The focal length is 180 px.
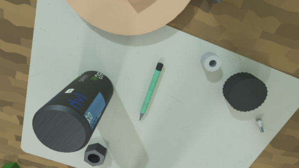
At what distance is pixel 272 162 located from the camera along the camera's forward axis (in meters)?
0.361

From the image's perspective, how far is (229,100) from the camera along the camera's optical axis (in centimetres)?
27.6

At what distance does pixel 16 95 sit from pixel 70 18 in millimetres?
184

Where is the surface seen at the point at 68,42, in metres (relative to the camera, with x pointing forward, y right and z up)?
(0.279, -0.129, 0.066)

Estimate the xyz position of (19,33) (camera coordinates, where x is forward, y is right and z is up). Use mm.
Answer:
(279, -207, 80)

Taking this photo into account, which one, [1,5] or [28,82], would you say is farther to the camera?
[28,82]

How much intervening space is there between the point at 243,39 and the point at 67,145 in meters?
0.283

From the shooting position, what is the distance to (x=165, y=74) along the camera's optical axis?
11.55 inches

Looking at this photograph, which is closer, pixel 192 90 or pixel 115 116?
pixel 192 90

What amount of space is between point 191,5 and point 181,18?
0.022 meters

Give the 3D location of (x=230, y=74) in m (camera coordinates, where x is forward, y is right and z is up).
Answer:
(0.289, 0.133, 0.016)

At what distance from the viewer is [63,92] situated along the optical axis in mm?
214

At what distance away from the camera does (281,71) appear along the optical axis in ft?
0.937

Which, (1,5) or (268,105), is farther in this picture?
(268,105)

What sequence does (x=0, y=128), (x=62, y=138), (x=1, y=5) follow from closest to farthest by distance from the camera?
(x=62, y=138)
(x=1, y=5)
(x=0, y=128)

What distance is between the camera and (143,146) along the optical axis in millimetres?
354

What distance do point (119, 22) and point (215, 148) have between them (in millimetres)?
295

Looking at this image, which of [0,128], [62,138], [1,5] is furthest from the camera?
[0,128]

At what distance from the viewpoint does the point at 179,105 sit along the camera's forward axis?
1.034ft

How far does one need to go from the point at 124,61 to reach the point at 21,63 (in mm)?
177

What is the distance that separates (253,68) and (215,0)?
0.130 metres

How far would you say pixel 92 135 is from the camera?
34.9 cm

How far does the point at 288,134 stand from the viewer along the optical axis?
1.092 feet
